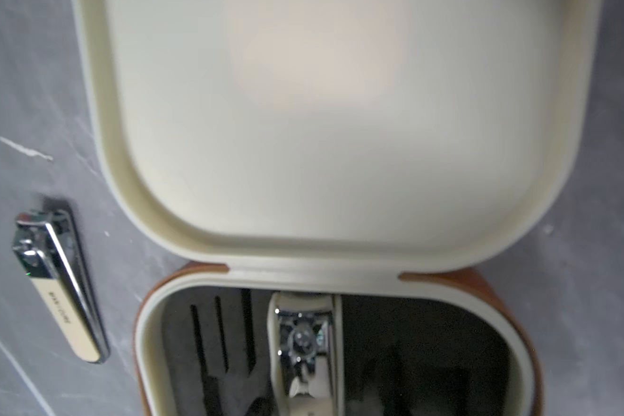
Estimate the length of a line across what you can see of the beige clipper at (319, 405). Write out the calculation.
Physical size ≈ 1.9 cm
Edges: (278, 407), (343, 405)
Size in the image = √((343 - 278)² + (407 - 405)²) = 65 px
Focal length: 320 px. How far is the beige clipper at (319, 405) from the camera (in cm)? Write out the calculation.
Distance = focal length · physical size / size in the image = 320 · 1.9 / 65 = 9.4 cm
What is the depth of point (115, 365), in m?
0.124
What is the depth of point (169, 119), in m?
0.087
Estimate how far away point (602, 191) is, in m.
0.078
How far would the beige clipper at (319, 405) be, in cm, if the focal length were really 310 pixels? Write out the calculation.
Distance = focal length · physical size / size in the image = 310 · 1.9 / 65 = 9.1 cm
